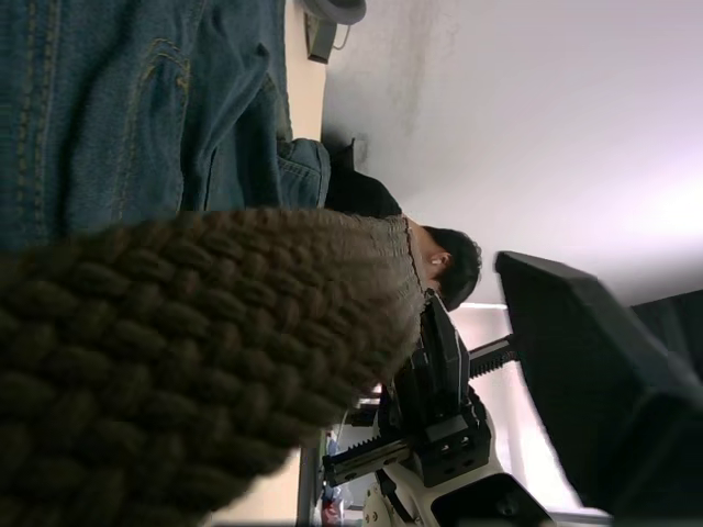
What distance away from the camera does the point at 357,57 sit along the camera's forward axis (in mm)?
820

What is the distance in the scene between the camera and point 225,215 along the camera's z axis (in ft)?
0.209

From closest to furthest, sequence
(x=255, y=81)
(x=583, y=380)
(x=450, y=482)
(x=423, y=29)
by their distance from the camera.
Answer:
(x=583, y=380), (x=450, y=482), (x=255, y=81), (x=423, y=29)

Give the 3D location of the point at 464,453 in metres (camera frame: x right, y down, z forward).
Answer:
(0.051, 0.085, 0.189)

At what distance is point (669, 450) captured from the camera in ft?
0.201

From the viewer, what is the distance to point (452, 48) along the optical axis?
796mm

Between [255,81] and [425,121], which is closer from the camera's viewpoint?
[255,81]

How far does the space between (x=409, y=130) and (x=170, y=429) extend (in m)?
1.029

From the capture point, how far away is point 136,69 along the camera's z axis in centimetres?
14.6

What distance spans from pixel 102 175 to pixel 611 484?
15.0 cm

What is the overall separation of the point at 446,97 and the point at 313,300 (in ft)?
3.080

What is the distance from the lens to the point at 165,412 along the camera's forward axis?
0.052 metres

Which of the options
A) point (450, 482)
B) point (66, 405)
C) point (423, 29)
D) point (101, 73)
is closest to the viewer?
point (66, 405)

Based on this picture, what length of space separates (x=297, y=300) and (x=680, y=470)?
0.061 meters

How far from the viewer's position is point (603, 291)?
0.074 meters

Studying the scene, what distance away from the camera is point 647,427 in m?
0.063

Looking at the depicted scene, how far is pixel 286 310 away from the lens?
2.45 inches

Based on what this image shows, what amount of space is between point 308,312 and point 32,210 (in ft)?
0.313

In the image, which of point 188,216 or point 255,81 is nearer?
point 188,216

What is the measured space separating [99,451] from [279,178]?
0.999 ft

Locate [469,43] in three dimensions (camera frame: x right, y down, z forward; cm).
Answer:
(22.0, -39.7, 78.3)

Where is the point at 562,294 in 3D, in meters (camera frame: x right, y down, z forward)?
(0.038, 0.006, 0.076)

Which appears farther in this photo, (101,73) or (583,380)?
(101,73)
